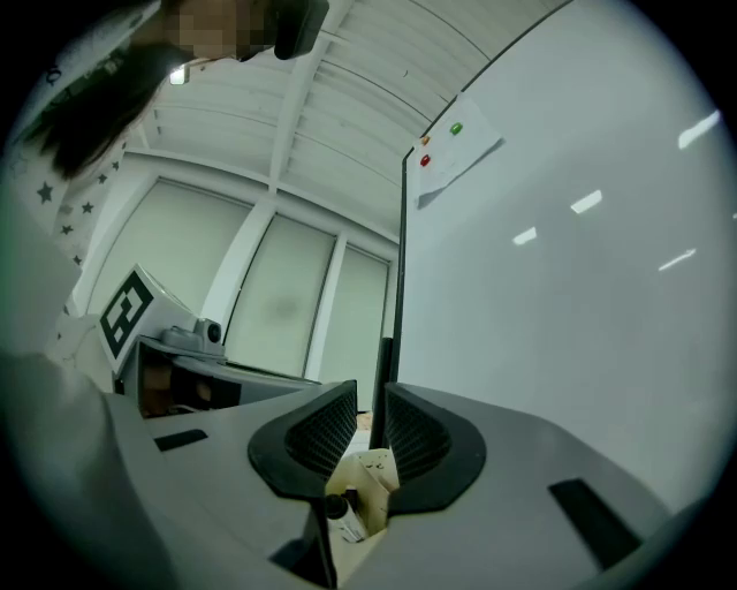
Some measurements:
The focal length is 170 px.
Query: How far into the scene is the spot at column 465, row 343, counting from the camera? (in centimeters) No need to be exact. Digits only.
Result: 15
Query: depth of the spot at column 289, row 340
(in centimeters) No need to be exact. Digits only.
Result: 155
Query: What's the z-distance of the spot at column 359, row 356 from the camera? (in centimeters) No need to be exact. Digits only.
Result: 182
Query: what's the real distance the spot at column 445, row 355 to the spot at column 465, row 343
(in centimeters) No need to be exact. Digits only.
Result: 3
